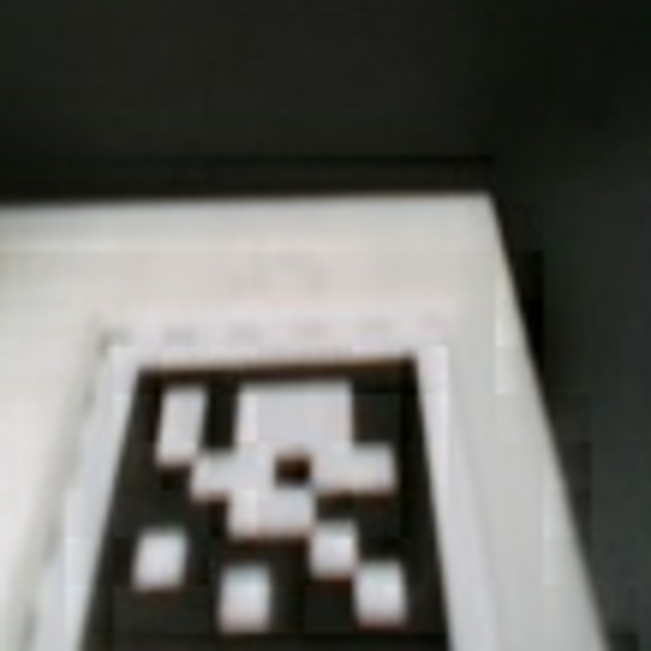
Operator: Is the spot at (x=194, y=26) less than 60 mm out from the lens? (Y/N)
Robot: N.
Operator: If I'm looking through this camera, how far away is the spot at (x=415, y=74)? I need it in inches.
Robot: 3
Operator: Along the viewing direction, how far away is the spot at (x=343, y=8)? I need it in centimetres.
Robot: 8
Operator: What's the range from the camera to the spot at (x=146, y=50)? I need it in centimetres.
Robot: 8
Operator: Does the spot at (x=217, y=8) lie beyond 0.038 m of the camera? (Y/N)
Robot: Y.
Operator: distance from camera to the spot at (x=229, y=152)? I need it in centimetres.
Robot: 9
